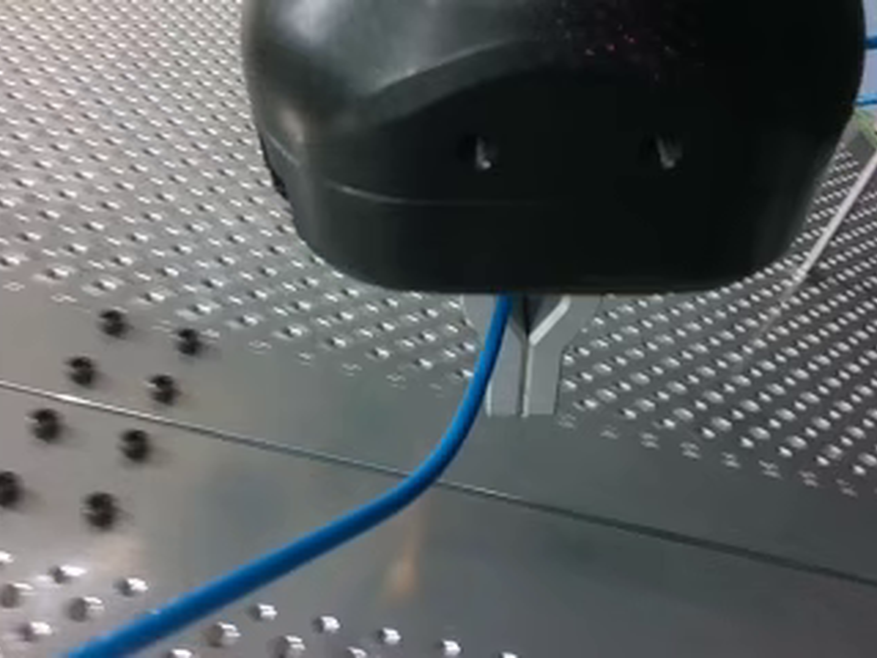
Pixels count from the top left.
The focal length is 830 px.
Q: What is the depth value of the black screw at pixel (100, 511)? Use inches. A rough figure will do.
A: Around 11 inches.
